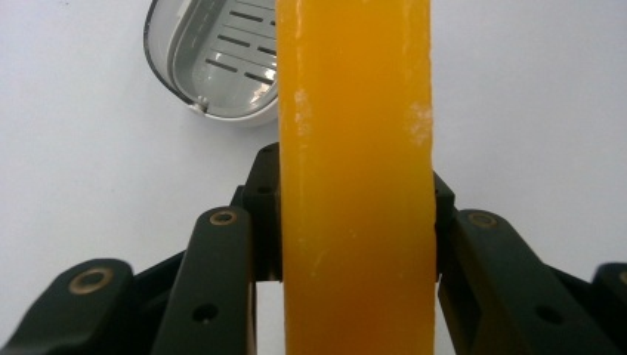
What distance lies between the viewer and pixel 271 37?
18.2 cm

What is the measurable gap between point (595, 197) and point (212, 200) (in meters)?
0.240

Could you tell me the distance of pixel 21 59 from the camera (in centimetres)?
23.3

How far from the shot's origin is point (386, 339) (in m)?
0.075

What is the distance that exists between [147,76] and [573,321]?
0.253 meters

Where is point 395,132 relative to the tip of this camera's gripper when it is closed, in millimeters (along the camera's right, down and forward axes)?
(14, -6, -35)

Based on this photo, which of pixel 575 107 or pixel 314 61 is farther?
pixel 575 107

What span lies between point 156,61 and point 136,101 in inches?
2.69

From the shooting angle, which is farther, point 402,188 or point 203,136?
point 203,136

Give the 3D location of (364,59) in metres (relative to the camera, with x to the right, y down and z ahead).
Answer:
(0.011, -0.026, 0.071)

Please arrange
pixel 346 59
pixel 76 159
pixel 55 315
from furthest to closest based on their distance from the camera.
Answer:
pixel 76 159 → pixel 346 59 → pixel 55 315

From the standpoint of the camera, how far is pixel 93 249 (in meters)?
0.218

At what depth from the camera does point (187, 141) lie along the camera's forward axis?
0.219 meters

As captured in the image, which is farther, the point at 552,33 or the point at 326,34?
the point at 552,33

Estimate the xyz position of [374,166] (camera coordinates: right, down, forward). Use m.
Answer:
(0.014, -0.003, 0.072)

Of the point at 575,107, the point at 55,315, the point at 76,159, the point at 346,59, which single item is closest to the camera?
the point at 55,315

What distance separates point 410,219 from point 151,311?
59 mm

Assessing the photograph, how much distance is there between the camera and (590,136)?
0.197m

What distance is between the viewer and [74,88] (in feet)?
0.748

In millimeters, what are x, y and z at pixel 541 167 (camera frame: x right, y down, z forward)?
(142, -6, 198)

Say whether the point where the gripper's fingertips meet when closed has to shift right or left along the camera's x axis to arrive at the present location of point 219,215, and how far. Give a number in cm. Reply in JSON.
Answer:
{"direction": "left", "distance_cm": 2.8}

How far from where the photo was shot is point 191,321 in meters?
0.050

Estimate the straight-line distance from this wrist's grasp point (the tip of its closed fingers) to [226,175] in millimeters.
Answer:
124

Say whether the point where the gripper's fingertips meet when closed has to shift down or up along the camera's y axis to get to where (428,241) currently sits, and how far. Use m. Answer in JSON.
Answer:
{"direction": "down", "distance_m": 0.020}

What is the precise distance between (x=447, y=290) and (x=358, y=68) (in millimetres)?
57

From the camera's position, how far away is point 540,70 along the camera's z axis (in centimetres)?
20.3

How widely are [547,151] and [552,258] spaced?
0.065 metres
